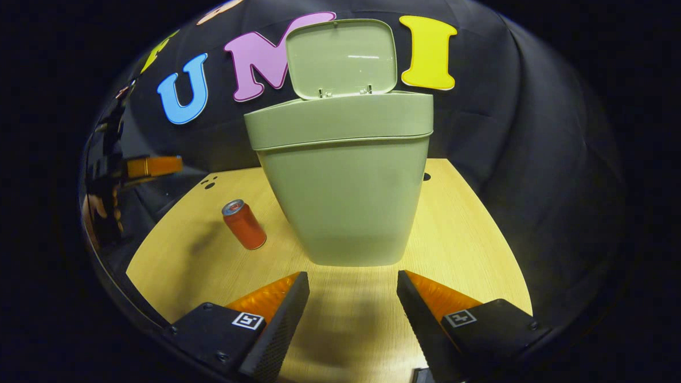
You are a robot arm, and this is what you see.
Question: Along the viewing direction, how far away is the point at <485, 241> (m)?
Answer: Roughly 0.277 m

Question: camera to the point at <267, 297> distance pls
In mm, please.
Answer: Roughly 96 mm

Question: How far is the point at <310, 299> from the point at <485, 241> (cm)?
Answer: Roughly 36.3 cm

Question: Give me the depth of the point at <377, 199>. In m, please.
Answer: Roughly 0.200 m

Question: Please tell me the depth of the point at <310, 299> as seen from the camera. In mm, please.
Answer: Roughly 252 mm

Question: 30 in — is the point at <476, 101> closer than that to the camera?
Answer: Yes

